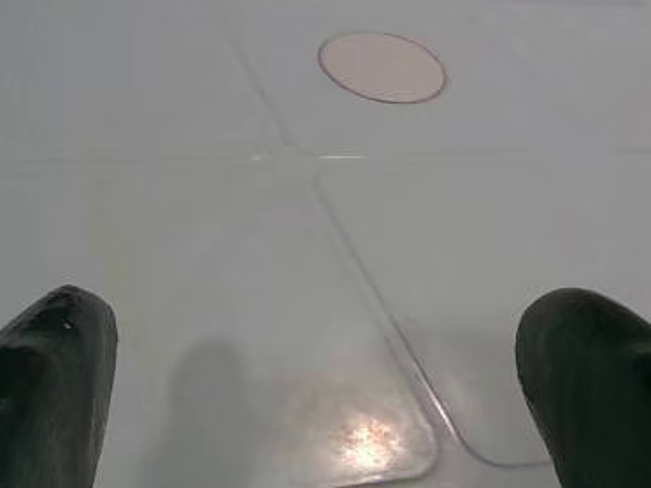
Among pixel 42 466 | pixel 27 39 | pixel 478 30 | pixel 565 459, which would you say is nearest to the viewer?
pixel 42 466

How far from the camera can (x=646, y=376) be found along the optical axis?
0.076 meters

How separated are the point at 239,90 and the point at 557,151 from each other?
0.108 meters

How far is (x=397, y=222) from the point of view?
0.206 metres

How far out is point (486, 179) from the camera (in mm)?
228

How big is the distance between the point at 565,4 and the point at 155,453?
284 millimetres

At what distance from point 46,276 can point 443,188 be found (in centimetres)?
11.8

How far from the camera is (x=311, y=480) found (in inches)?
5.67

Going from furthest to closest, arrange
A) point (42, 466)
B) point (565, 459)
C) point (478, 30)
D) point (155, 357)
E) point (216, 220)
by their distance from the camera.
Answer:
point (478, 30), point (216, 220), point (155, 357), point (565, 459), point (42, 466)

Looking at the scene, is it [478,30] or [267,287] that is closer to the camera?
[267,287]

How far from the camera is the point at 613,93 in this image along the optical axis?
28.2 cm

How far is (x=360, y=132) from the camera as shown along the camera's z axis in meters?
0.234

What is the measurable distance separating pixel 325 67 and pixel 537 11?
0.120 metres

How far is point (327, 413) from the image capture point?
156mm

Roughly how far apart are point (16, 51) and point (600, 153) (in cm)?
19.8

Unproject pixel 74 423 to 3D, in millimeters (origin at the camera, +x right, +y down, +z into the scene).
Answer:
(-28, 20, 77)

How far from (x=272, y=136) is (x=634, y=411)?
163 mm

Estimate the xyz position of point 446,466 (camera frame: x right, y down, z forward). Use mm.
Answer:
(26, 47, 153)

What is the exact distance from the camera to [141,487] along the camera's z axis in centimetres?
13.5

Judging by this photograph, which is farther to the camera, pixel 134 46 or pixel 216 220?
pixel 134 46

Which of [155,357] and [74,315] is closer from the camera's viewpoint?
[74,315]

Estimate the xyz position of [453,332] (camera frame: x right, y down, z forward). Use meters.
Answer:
(0.031, 0.022, 0.180)

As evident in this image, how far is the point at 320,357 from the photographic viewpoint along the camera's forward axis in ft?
0.546
